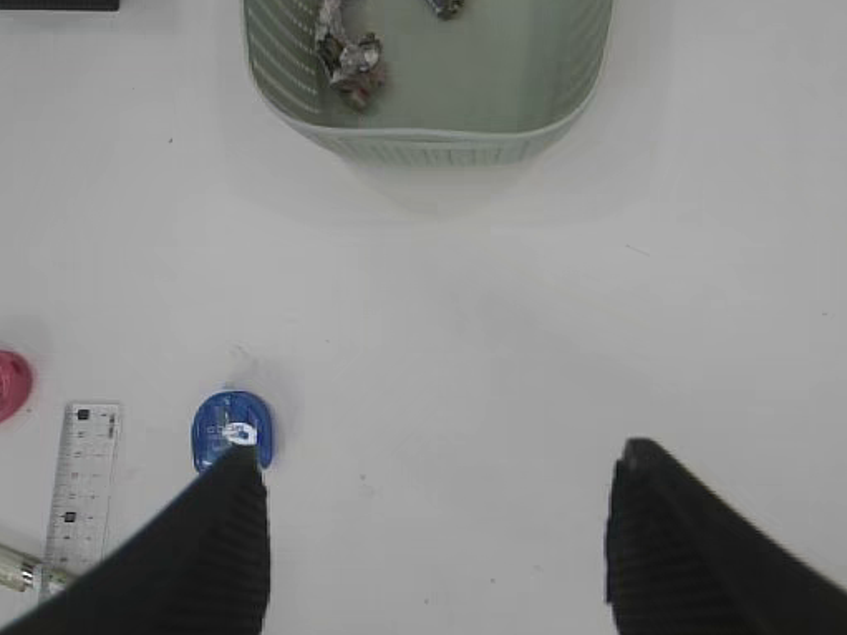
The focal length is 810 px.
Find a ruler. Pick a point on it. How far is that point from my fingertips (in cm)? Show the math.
Where the fingertips would meet: pixel (433, 465), depth: about 12.1 cm
Ruler: pixel (90, 426), depth: about 41.5 cm
Forward = object depth - fingertip depth = 41.5 - 12.1 = 29.4 cm
Right of the fingertips: about -17.7 cm
Down from the fingertips: about 4.2 cm
Distance = sqrt(forward^2 + right^2 + down^2) = sqrt(29.4^2 + (-17.7)^2 + 4.2^2) = 34.6 cm
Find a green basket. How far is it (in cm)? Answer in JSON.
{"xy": [491, 85], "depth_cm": 42.1}
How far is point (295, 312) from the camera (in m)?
0.42
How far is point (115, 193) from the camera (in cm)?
42.9
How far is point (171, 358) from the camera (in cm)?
41.8
